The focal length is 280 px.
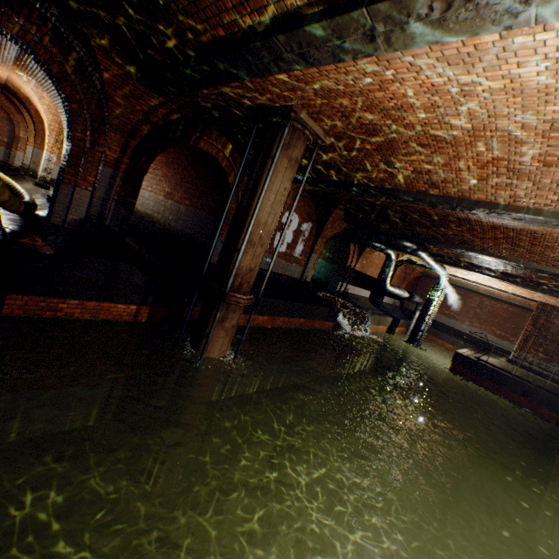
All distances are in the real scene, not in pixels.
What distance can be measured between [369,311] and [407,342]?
5145 mm

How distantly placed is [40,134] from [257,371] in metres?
19.6

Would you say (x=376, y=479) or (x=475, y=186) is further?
(x=376, y=479)

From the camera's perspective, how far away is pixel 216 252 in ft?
36.1

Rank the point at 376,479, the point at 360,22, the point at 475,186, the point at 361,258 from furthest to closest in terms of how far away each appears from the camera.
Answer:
the point at 361,258, the point at 376,479, the point at 475,186, the point at 360,22

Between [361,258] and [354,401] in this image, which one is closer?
[354,401]

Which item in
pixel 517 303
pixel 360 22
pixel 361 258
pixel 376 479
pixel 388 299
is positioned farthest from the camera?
pixel 388 299

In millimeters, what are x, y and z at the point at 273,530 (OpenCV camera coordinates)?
(-154, 6830, 7602)

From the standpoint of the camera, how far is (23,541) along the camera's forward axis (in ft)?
17.5

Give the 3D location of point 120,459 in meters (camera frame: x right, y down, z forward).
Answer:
(-4.20, 4.75, 7.36)

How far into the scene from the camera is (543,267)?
8930 mm

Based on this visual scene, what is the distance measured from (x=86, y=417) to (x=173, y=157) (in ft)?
39.3

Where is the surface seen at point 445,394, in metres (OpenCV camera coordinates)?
(9.79, 6.76, 16.45)

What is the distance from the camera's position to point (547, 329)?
15773 millimetres

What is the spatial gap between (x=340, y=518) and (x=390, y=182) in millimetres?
10290

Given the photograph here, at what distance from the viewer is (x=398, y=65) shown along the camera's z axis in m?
3.42

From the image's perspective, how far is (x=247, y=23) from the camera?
11.8 ft

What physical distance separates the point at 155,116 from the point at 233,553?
11163 millimetres

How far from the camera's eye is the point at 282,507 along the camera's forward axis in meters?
8.28

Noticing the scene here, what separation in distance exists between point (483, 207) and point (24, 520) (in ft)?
37.5

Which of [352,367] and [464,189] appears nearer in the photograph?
[464,189]

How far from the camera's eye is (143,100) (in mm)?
6930

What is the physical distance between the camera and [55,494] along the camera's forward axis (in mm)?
6133
